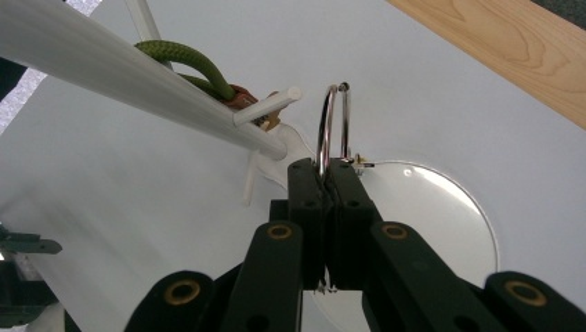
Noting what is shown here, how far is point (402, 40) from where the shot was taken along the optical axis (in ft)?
0.956

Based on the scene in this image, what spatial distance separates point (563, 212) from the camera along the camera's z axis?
0.248m

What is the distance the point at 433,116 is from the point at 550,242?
0.464 feet

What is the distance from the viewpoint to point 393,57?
292 mm

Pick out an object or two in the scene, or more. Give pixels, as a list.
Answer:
- metal key ring (333, 125)

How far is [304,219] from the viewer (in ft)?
0.266

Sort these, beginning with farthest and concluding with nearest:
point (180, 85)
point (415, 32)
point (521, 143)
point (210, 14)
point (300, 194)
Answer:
point (210, 14)
point (415, 32)
point (521, 143)
point (180, 85)
point (300, 194)

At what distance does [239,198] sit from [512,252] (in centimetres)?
25.5

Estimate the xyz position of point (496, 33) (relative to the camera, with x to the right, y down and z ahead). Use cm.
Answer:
(19.9, -12.9, 29.1)

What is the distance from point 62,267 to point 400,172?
0.414 meters

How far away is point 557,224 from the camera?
0.248 m

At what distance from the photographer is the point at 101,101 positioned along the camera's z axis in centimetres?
37.4

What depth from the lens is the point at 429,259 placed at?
62mm

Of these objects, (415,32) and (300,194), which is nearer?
(300,194)

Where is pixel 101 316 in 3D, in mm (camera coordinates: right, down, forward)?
(-226, 178, 352)

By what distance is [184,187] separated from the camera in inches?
13.27

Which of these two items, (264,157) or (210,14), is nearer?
(264,157)

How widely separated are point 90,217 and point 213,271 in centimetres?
17.6
